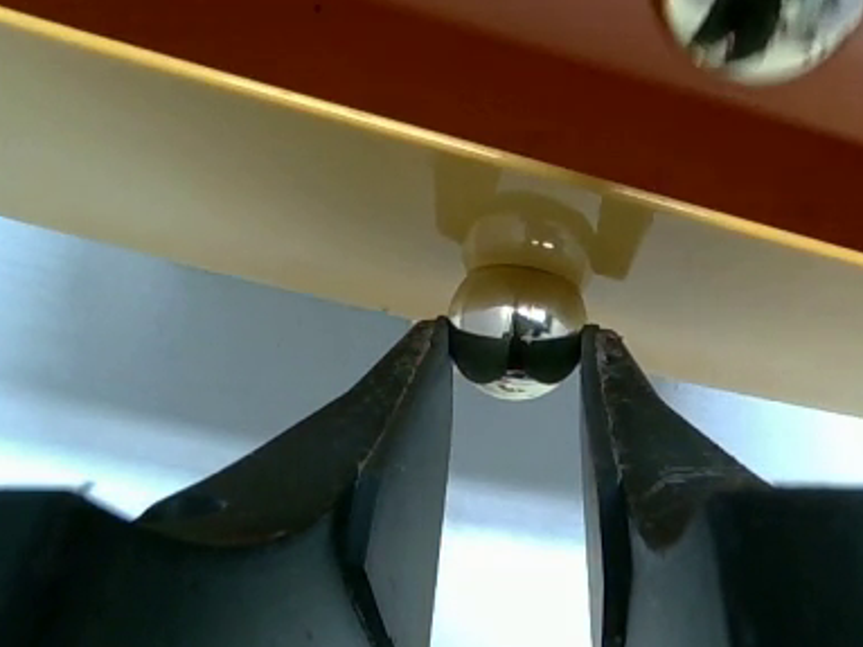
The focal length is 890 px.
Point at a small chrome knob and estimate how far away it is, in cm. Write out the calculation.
Location: (517, 318)
Edge pixels: (517, 267), (517, 400)
Span in pixels = 400 - 267 = 133 px
Actual span ~ 2.2 cm
Distance from the camera = focal length * actual span / span in pixels = 890 * 2.2 / 133 = 14.7 cm
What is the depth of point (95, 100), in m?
0.118
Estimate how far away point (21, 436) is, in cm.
23.9
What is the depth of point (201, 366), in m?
0.258
